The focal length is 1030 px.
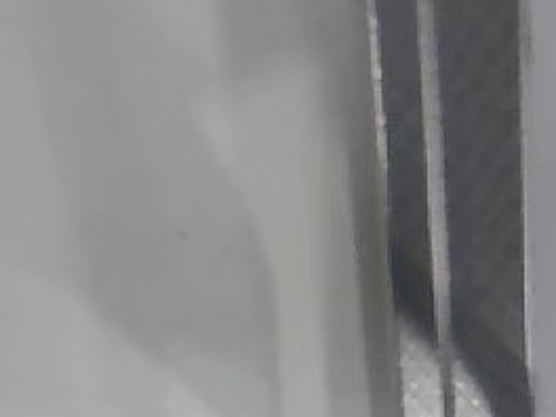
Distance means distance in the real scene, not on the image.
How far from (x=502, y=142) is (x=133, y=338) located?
0.171ft

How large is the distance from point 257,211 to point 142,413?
1.20 inches

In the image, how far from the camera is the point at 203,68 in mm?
126

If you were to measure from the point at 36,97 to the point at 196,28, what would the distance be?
2.0cm

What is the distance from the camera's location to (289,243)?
131 mm

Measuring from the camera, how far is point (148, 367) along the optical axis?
13.5 cm

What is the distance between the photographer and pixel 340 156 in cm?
12.8

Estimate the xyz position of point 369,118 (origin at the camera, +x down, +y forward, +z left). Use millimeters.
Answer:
(-11, 125, -11)

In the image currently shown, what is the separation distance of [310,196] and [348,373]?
0.080ft

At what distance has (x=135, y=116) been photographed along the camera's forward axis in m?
0.127

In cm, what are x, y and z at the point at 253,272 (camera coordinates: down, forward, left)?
(0.8, 13.3, 0.3)

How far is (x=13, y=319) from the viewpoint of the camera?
0.438 feet

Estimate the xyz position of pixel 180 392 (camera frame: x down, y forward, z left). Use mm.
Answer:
(24, 135, 12)

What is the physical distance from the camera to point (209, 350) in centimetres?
13.4

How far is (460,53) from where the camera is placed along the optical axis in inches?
4.81

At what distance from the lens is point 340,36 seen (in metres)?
0.124

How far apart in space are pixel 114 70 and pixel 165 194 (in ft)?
0.051
